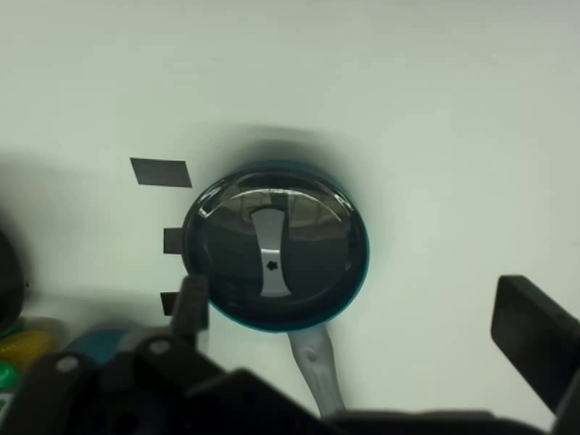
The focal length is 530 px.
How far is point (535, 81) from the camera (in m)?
0.298
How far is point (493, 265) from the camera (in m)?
0.343
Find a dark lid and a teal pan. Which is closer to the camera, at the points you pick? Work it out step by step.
Dark lid: at (243, 267), depth ≈ 32.3 cm
Teal pan: at (315, 368), depth ≈ 35.8 cm
Comparison: 32.3 < 35.8
Answer: dark lid
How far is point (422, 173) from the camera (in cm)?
32.6
